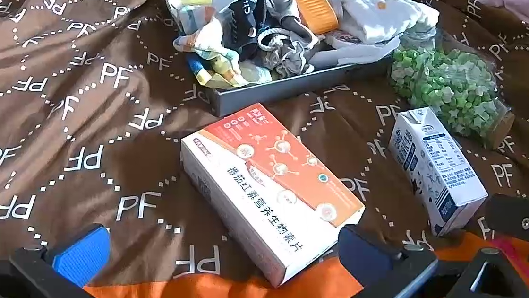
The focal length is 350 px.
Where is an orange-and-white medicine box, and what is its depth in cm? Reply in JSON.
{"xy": [268, 185], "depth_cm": 25.2}
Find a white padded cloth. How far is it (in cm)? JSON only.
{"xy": [380, 18], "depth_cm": 39.3}
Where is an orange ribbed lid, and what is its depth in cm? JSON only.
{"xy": [310, 3], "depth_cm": 41.4}
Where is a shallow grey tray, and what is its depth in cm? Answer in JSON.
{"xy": [294, 87], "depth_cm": 38.3}
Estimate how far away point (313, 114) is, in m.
0.362
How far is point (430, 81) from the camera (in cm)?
33.5
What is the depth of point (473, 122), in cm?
31.9
